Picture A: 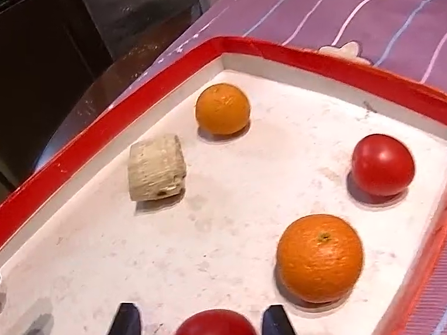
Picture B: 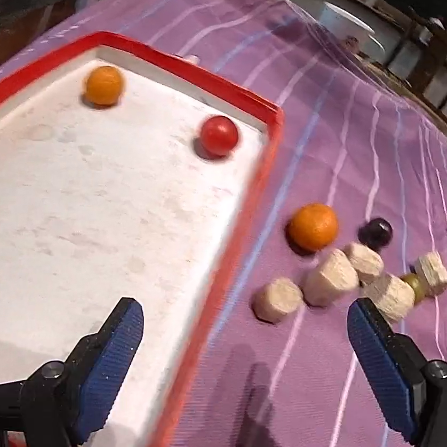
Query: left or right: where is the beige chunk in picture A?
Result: left
